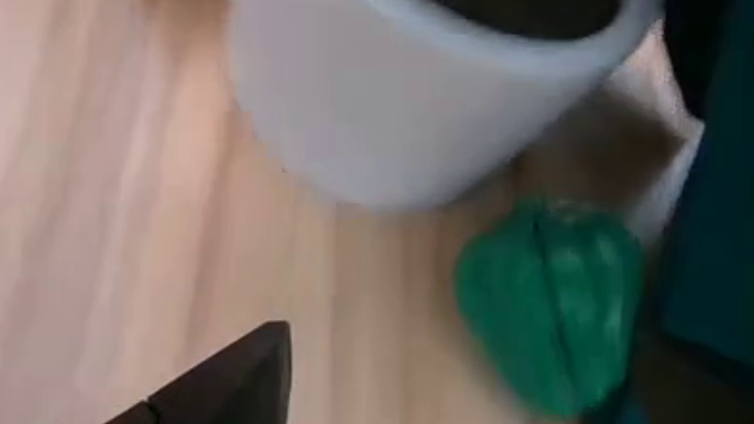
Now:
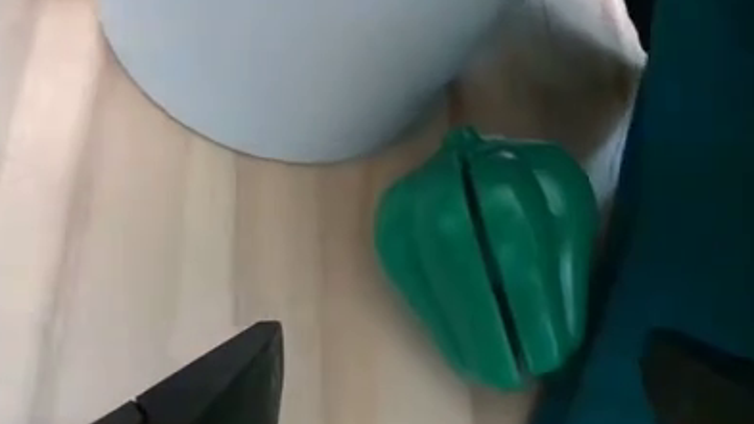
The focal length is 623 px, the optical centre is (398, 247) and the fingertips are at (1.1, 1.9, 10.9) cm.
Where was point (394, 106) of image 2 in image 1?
[468, 173]
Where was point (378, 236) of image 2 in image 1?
[458, 282]
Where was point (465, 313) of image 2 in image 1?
[530, 352]
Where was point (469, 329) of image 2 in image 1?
[533, 366]
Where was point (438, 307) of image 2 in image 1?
[507, 345]
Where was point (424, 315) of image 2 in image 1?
[494, 351]
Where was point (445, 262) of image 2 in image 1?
[515, 308]
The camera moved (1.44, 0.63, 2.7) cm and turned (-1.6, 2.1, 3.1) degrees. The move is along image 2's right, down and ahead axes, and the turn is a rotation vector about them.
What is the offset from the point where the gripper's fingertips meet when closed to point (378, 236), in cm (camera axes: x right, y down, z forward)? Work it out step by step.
Match in image 1: (458, 282)
Lens distortion: small
Without the rotation = (458, 282) rotated by (1.6, -2.1, -3.1) degrees = (436, 262)
Shift in x = 436 − 378 = 58 px
Pixels from centre = 436 − 398 = 38 px
Depth = (focal length × move right − pixels from centre × move ahead) / shift = (623 × 1.44 − 38 × 2.7) / 58 = (897.12 − 102.6) / 58 = 794.52 / 58 = 13.7 cm
Right of the camera = (x − centre x) × depth / focal length = (378 − 398) × 13.7 / 623 = -0.4 cm
Down from the camera = (y − centre y) × depth / focal length = (236 − 247) × 13.7 / 623 = -0.2 cm
From the fingertips = (right, down, depth) − fingertips = (-0.4, -0.2, 13.7) − (1.1, 1.9, 10.9) = (-1.5, -2.1, 2.8) cm
Between the fingers? no
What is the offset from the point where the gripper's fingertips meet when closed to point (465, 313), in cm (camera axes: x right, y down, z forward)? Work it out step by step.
Match in image 1: (530, 352)
Lens distortion: small
Without the rotation = (530, 352) rotated by (1.6, -2.1, -3.1) degrees = (511, 327)
Shift in x = 511 − 465 = 46 px
Pixels from centre = 511 − 398 = 113 px
Depth = (focal length × move right − pixels from centre × move ahead) / shift = (623 × 1.44 − 113 × 2.7) / 46 = (897.12 − 305.1) / 46 = 592.02 / 46 = 12.9 cm
Right of the camera = (x − centre x) × depth / focal length = (465 − 398) × 12.9 / 623 = 1.4 cm
Down from the camera = (y − centre y) × depth / focal length = (313 − 247) × 12.9 / 623 = 1.4 cm
From the fingertips = (right, down, depth) − fingertips = (1.4, 1.4, 12.9) − (1.1, 1.9, 10.9) = (0.3, -0.5, 2.0) cm
Between the fingers? no
